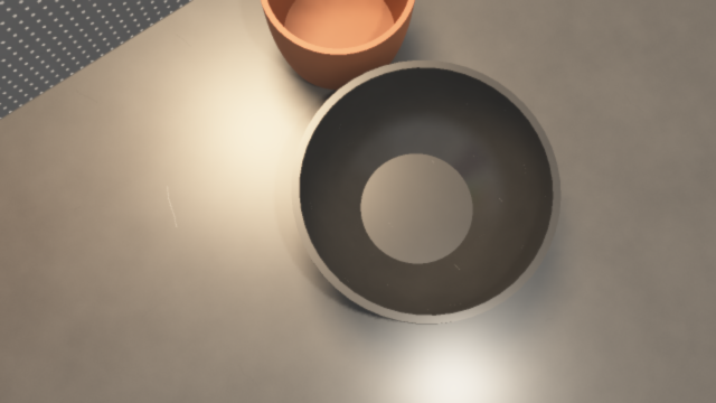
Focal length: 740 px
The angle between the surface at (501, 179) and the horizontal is 42°.
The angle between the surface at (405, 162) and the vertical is 90°.
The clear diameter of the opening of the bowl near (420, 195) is 6.2 in.
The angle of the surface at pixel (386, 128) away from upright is 48°.
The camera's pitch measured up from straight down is 12°.
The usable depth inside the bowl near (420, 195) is 2.6 in.
